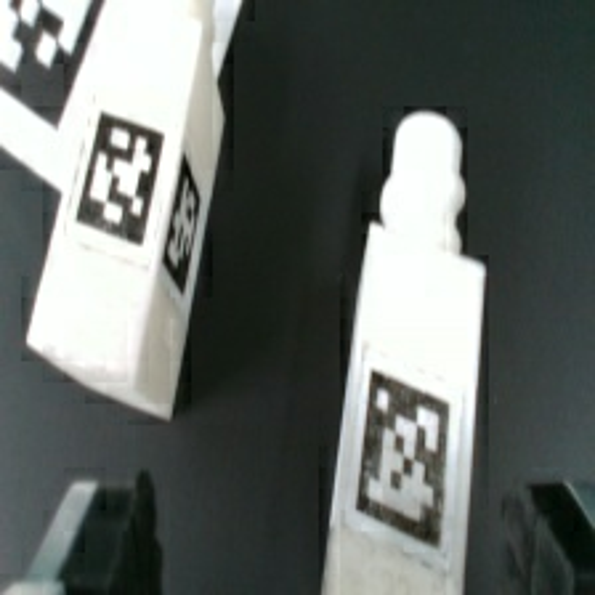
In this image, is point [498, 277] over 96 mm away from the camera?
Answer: Yes
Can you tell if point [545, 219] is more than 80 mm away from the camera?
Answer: Yes
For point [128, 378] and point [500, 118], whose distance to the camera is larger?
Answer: Point [500, 118]
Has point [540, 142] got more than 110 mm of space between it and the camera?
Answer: Yes
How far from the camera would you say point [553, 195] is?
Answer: 146 mm
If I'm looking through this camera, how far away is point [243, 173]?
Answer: 148 mm
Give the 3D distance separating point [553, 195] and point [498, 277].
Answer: 28 mm
